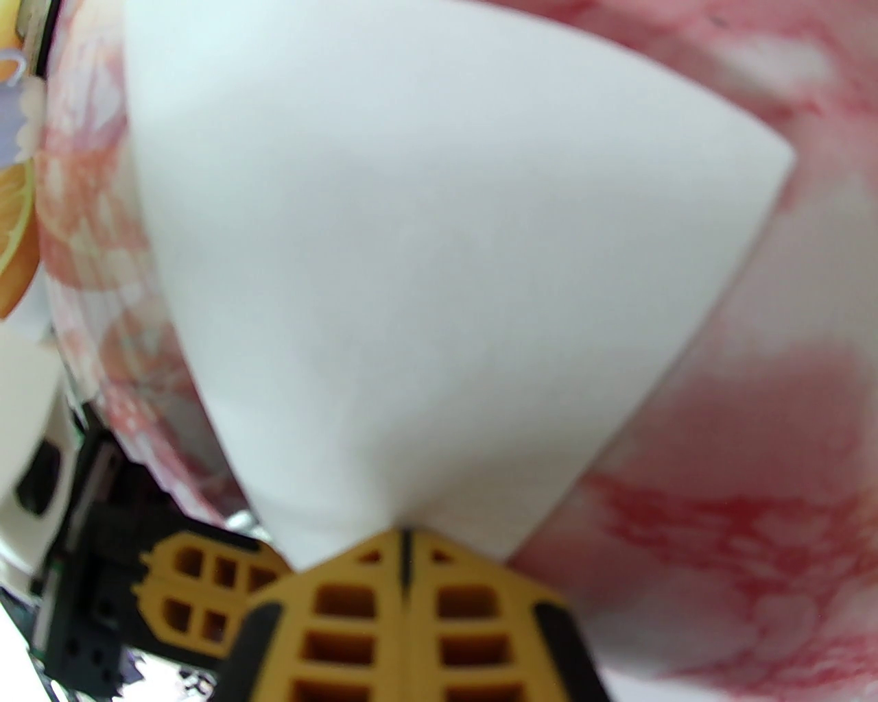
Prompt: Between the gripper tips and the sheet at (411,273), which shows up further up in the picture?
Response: The sheet at (411,273).

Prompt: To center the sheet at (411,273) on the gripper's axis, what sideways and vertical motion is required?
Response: 0.2 cm left, 6.1 cm up.

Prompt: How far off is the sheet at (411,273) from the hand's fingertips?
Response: About 6.2 cm.

